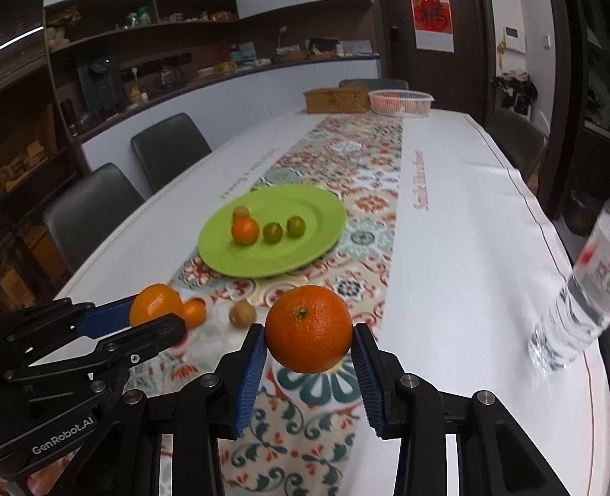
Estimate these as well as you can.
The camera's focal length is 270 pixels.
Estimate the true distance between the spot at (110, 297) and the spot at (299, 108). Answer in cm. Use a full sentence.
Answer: The segment joining the spot at (110, 297) and the spot at (299, 108) has a length of 117.6 cm.
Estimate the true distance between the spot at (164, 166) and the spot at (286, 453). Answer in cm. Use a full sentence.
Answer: The segment joining the spot at (164, 166) and the spot at (286, 453) has a length of 118.6 cm.
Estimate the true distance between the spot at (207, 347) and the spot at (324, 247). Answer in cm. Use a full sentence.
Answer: The segment joining the spot at (207, 347) and the spot at (324, 247) has a length of 17.9 cm.
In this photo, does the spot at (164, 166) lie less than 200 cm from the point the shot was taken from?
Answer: Yes
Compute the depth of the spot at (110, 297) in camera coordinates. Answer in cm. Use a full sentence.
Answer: The camera sees the spot at (110, 297) at a depth of 34.2 cm.
